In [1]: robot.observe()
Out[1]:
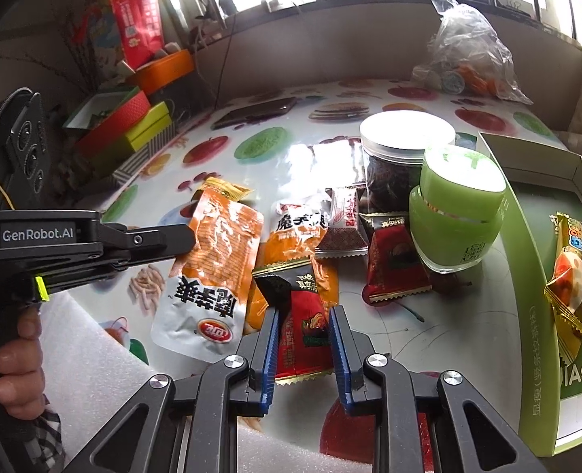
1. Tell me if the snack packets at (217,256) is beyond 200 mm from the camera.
nope
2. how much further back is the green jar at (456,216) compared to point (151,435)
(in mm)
around 62 mm
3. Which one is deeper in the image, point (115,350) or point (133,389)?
point (115,350)
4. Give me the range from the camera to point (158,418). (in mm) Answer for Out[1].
around 47 mm
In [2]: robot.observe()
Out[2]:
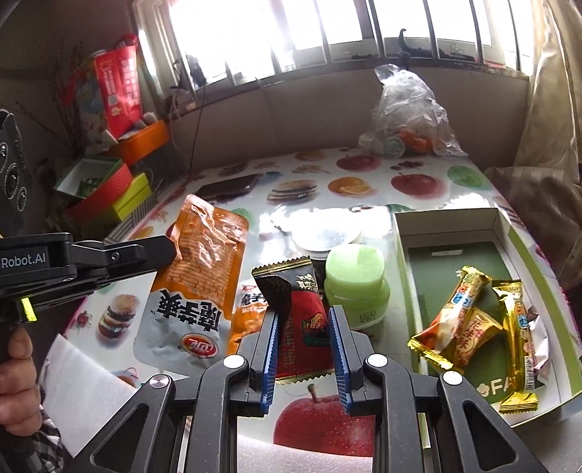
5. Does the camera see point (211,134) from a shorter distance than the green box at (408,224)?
nope
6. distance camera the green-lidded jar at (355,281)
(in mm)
around 178 mm
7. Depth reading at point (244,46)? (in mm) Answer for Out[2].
around 542 mm
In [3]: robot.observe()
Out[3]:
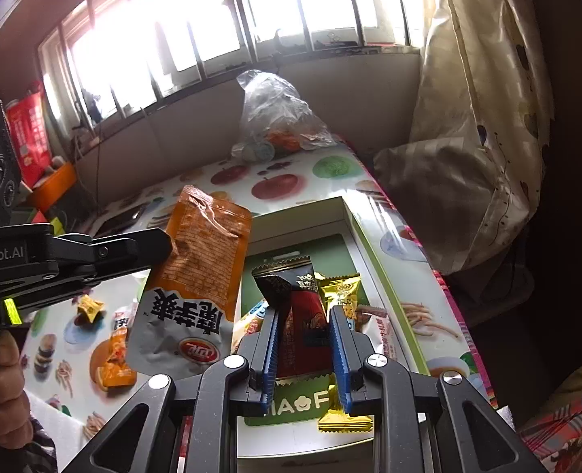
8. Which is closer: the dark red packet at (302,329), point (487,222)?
the dark red packet at (302,329)
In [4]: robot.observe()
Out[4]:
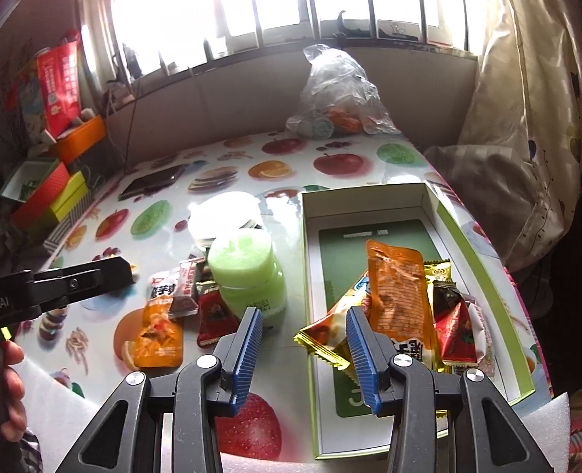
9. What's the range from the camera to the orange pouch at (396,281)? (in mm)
around 167 mm
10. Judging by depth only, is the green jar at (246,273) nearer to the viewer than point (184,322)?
yep
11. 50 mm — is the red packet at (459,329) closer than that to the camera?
nope
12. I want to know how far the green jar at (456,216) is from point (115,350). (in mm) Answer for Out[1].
around 260 mm
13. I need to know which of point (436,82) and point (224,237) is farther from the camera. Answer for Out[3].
point (436,82)
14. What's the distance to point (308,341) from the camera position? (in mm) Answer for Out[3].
around 105 mm
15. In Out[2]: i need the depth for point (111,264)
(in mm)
around 102 mm
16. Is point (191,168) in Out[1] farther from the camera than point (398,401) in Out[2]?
yep
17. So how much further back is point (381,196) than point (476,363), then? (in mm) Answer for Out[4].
around 154 mm
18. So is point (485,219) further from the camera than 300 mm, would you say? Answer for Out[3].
yep
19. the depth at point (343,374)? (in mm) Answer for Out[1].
around 71 mm
